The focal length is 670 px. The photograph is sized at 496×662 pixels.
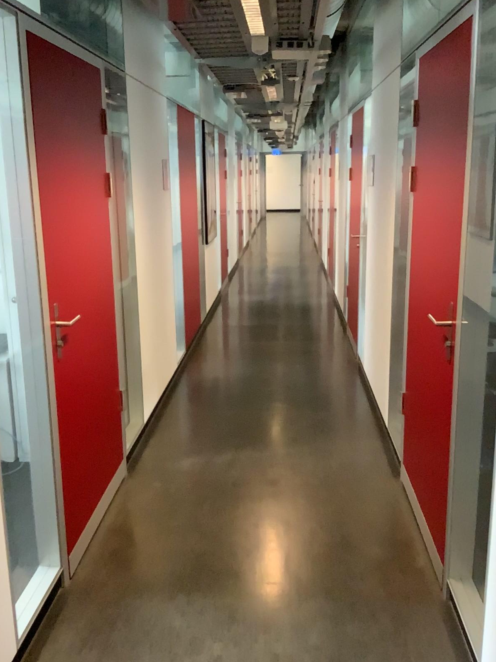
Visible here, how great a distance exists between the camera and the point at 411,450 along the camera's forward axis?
121 inches

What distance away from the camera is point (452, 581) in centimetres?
253

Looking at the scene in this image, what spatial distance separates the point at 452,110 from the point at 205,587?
2.06m

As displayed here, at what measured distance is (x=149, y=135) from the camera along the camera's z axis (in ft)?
14.4

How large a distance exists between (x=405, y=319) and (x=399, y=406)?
457 millimetres

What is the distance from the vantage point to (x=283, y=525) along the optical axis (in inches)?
123

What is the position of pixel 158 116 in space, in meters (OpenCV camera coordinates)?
(-0.62, -1.50, 4.62)

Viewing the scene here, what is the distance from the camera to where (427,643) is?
2.35 m

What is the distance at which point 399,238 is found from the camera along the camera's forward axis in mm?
3668

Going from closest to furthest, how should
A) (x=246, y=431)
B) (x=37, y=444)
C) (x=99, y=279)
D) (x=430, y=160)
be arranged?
(x=37, y=444) < (x=430, y=160) < (x=99, y=279) < (x=246, y=431)

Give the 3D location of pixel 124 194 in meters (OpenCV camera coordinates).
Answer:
(-0.67, -0.74, 3.62)

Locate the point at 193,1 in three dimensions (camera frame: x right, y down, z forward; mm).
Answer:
(-236, -1424, 2846)

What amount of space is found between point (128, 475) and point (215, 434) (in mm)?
737

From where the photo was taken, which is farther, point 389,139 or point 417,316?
point 389,139

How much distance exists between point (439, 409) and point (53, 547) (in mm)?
1625

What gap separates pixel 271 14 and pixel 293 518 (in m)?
2.30

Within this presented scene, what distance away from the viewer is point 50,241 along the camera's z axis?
2504mm

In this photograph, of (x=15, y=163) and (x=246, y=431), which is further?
(x=246, y=431)

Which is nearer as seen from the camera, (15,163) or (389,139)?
(15,163)

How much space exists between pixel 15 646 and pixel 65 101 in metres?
2.02

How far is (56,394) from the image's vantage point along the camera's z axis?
257cm

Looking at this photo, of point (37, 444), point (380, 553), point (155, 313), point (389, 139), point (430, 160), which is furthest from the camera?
point (155, 313)

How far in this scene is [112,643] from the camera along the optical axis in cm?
236
